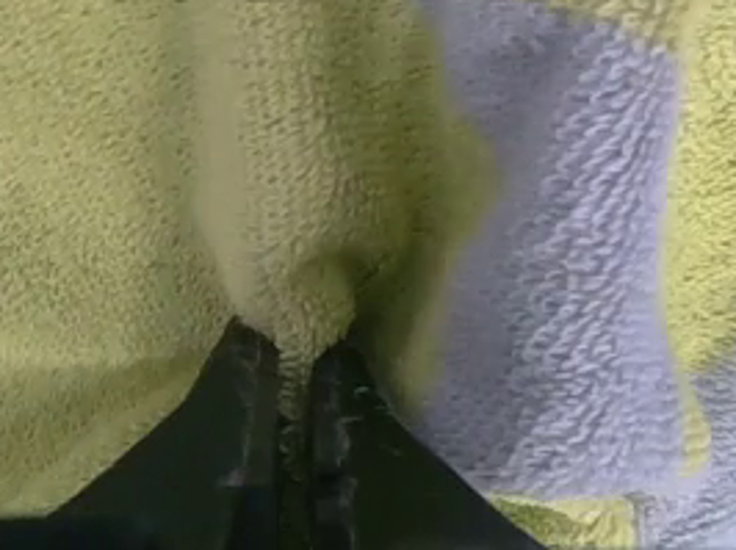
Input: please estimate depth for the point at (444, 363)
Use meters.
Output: Looks like 0.123m.
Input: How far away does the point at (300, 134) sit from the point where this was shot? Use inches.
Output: Estimated at 4.8in.
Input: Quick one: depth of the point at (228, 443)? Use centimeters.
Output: Its depth is about 9.6cm.
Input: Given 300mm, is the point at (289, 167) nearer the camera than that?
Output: yes
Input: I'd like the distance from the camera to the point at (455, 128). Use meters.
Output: Maybe 0.122m.
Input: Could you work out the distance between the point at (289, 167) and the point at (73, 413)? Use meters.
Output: Looks like 0.049m.
